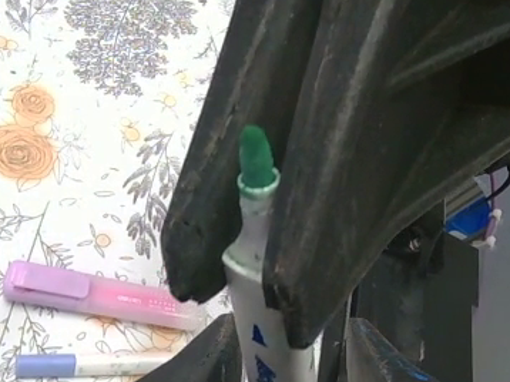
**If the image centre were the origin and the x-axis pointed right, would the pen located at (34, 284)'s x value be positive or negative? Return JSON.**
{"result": "negative"}

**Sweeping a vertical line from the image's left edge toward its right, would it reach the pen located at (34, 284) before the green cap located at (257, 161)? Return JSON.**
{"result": "yes"}

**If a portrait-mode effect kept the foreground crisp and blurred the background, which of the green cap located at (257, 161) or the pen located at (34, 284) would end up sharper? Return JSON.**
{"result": "the green cap"}

